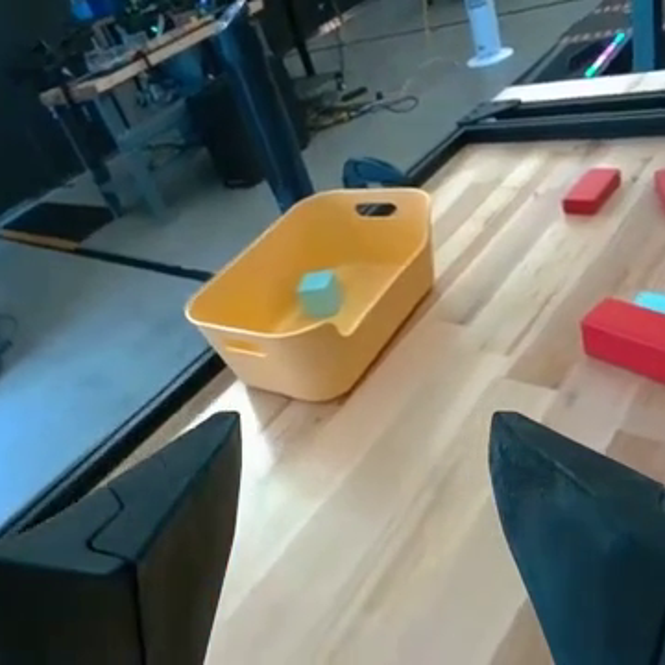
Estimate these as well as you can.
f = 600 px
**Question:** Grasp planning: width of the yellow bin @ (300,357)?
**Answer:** ~218 mm

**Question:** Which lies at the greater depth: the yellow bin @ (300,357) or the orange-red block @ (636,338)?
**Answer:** the yellow bin

